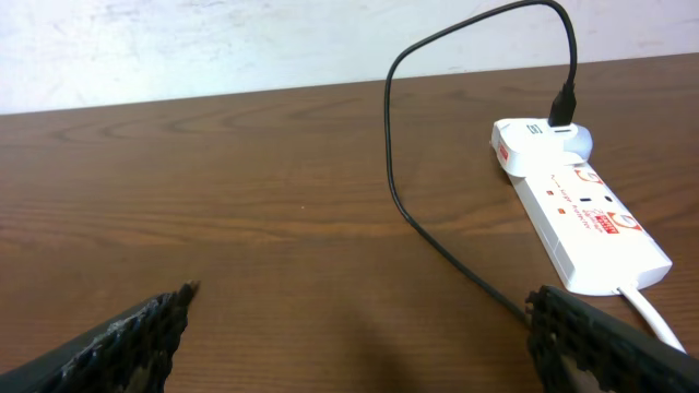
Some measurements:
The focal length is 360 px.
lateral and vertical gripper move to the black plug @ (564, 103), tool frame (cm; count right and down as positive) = [17.6, -2.0]
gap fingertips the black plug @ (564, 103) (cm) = 28.3
